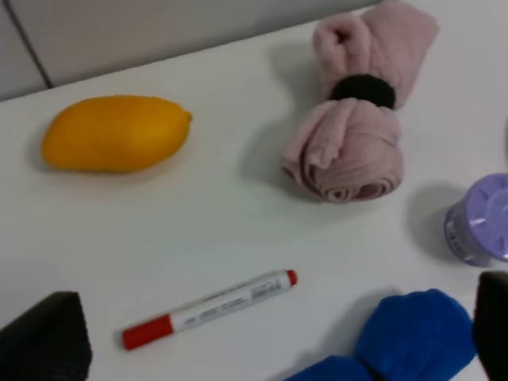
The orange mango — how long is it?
0.106 metres
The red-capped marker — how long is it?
0.133 metres
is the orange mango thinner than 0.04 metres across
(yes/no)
no
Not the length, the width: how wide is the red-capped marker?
0.017 metres
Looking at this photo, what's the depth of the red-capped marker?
0.347 metres
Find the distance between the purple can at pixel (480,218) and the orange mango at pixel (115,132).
0.278 metres
